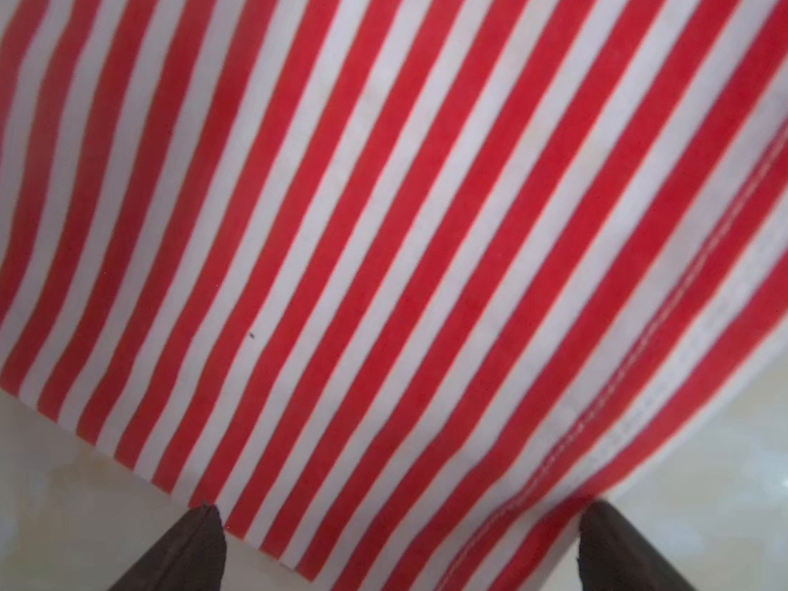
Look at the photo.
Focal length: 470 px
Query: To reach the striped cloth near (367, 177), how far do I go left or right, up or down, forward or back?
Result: Left by 0.2 in; up by 2.5 in; forward by 1.0 in.
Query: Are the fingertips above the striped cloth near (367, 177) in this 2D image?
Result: No.
